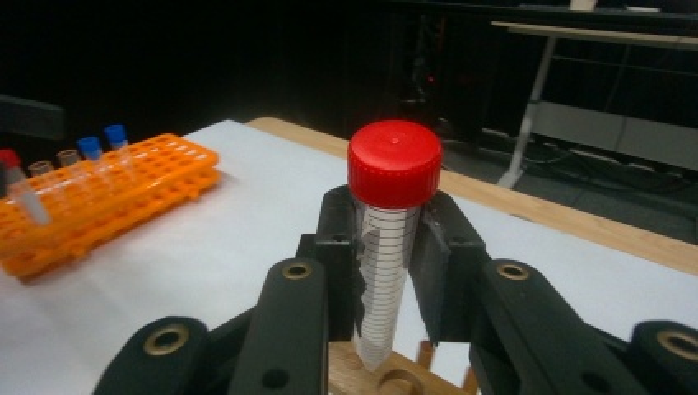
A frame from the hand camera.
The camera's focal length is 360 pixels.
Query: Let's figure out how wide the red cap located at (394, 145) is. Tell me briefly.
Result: I'd put it at 2.0 centimeters.
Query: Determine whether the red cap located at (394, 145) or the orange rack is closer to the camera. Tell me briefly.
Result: Should be the red cap.
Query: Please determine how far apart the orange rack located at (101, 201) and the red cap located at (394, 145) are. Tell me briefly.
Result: Looks like 40.1 centimeters.
